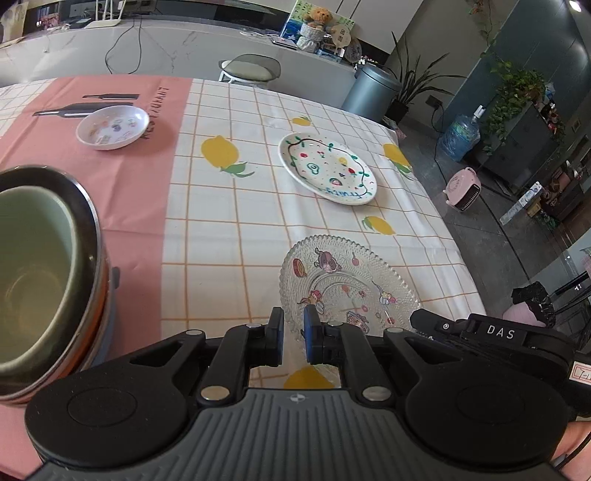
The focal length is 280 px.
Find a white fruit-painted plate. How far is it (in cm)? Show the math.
Location: (327, 168)
Opposite edges: (279, 143), (375, 193)
Size in the image = √((375 − 279)² + (193 − 143)²) = 108 px
Physical size ≈ 14.2 cm
Depth = focal length × physical size ÷ size in the image = 280 × 14.2 ÷ 108 = 36.8 cm
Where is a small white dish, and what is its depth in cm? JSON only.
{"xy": [113, 128], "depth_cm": 26.3}
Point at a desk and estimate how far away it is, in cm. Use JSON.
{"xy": [222, 237], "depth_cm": 23.9}
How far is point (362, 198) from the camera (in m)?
0.335
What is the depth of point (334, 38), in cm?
125.3
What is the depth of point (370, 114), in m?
1.352
